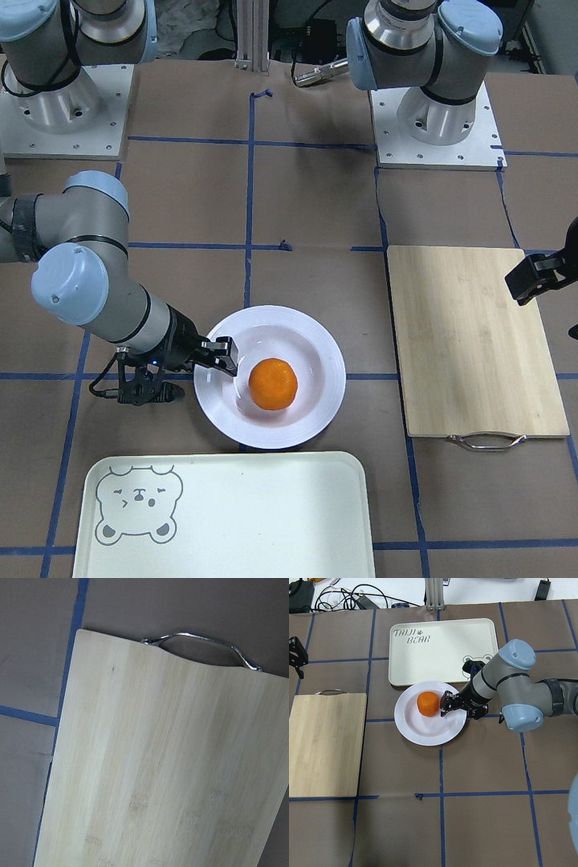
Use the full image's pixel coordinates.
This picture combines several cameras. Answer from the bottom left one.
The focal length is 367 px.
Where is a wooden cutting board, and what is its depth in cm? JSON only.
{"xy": [177, 793], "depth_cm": 38.7}
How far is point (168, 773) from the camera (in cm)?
38.2
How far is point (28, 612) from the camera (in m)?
0.37
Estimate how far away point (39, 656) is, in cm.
37.9
